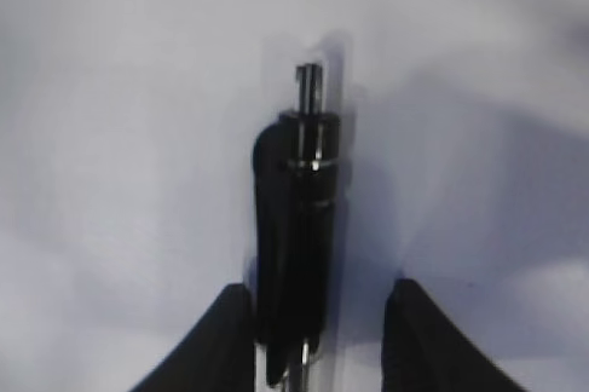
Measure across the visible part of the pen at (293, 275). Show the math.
Real size ≈ 1.3 cm
Opposite edges: (258, 274), (328, 277)
Size in pixels = √((328 − 258)² + (277 − 274)²) = 70 px
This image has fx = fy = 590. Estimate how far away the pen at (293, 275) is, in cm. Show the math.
Depth = focal length × real size / size in pixels = 590 × 1.3 / 70 = 11.0 cm
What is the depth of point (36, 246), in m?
0.13
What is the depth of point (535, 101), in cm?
10.6
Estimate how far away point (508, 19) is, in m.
0.10
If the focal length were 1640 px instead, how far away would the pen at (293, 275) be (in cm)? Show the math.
Depth = focal length × real size / size in pixels = 1640 × 1.3 / 70 = 30.5 cm
